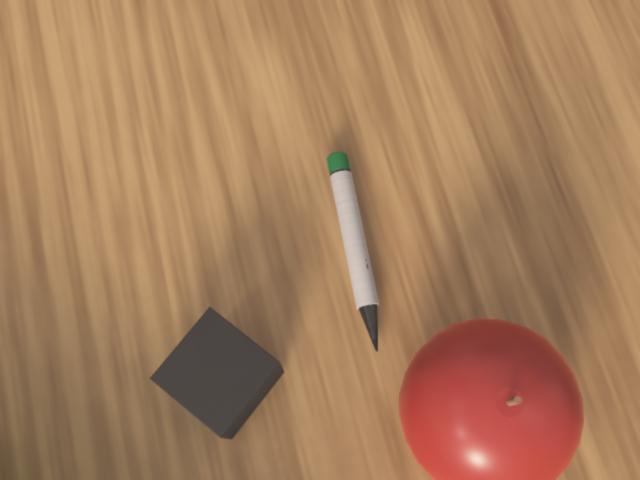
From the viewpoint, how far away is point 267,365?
10.60 inches

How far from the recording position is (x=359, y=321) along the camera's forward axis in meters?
0.311

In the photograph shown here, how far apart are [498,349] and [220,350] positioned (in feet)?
0.348

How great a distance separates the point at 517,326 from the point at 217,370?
11.7 cm

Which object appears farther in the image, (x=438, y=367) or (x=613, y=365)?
(x=613, y=365)

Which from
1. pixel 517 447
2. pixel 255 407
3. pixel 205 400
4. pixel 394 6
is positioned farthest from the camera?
pixel 394 6

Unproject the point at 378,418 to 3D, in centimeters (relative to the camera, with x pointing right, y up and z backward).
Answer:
(2.5, -7.7, -29.8)

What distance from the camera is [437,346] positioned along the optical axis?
259mm

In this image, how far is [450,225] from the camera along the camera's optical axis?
1.063ft

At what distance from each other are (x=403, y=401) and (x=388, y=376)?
0.041 meters

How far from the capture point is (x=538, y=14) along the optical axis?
1.174ft

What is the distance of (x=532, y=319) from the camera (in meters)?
0.311

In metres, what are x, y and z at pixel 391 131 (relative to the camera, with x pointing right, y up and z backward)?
(0.035, 0.053, -0.338)

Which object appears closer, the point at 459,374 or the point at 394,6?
the point at 459,374

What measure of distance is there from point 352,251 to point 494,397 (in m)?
0.099

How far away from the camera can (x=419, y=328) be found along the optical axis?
0.310 m

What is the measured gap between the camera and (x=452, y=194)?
32.9cm
